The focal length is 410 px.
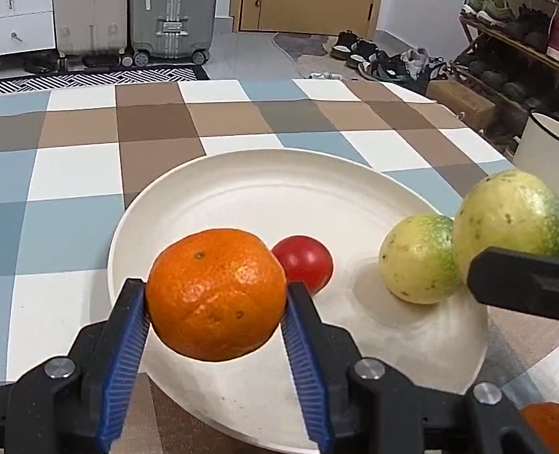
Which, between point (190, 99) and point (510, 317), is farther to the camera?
point (190, 99)

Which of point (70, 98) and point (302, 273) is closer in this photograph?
point (302, 273)

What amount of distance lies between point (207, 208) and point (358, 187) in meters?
0.124

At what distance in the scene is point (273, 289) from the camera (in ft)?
0.420

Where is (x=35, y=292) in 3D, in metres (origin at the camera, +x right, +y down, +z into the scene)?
(-0.147, 0.044, 0.215)

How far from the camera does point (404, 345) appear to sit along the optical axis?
0.236 metres

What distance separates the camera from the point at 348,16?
9.514 ft

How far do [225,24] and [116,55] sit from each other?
38.61 inches

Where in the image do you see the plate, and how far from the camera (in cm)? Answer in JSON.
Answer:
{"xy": [293, 181], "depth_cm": 32.5}

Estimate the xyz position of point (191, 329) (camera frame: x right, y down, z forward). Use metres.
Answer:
(-0.026, 0.032, 0.119)

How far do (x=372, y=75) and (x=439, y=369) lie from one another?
2.180 m

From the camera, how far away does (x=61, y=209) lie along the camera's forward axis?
0.273 m

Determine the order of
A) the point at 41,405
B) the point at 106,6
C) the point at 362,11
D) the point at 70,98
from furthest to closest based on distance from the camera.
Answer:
the point at 362,11 > the point at 106,6 > the point at 70,98 > the point at 41,405

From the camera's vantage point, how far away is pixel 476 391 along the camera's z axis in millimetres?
75

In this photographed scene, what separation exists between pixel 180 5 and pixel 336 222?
204.0 centimetres

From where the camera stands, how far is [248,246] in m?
0.132

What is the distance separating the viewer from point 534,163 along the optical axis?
4.129ft

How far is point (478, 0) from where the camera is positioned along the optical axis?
1.633 meters
